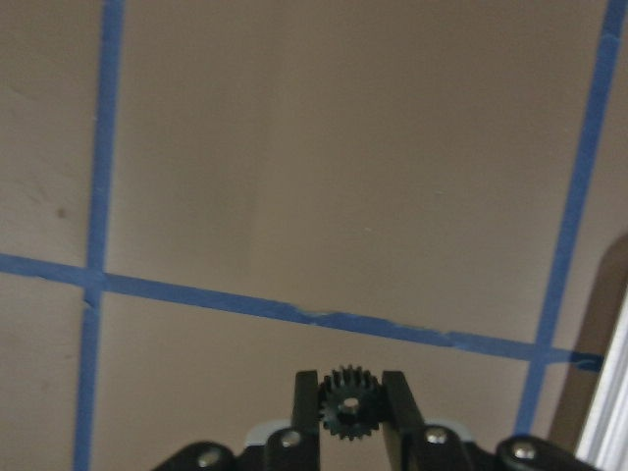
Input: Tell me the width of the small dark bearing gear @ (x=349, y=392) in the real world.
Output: 17 millimetres
